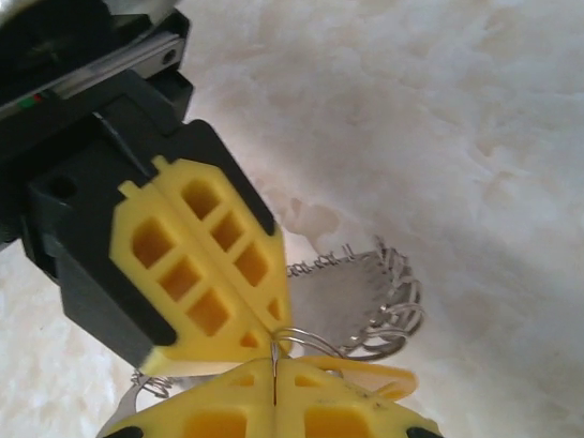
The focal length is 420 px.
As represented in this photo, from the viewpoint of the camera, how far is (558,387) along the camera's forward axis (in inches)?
7.08

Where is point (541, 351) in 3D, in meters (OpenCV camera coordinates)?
(0.110, 0.059, 0.188)

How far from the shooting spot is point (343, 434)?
72 millimetres

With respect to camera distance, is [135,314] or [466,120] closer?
[135,314]

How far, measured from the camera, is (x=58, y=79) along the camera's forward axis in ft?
0.311

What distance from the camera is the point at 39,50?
0.076m

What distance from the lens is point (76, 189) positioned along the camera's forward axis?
0.306 feet

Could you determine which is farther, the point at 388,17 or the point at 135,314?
the point at 388,17

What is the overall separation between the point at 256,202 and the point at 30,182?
2.26 inches

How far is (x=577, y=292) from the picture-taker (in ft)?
0.636

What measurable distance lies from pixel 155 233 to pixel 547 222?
19.5cm

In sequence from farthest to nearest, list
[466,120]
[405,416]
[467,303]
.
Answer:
[466,120] > [467,303] > [405,416]

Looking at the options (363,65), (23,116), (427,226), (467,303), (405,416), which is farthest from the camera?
(363,65)

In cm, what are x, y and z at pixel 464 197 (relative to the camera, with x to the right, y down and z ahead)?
(9.5, -1.2, 23.5)

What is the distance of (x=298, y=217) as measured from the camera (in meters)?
0.270

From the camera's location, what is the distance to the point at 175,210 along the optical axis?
104 mm

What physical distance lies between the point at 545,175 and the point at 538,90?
0.191ft

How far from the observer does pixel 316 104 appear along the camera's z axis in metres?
0.311

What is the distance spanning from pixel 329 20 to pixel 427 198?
0.193 meters

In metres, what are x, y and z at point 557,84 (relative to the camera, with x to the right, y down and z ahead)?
(0.152, -0.078, 0.247)

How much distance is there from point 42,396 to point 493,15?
1.317 feet

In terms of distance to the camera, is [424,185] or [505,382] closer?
[505,382]

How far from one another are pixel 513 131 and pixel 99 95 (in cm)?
22.5
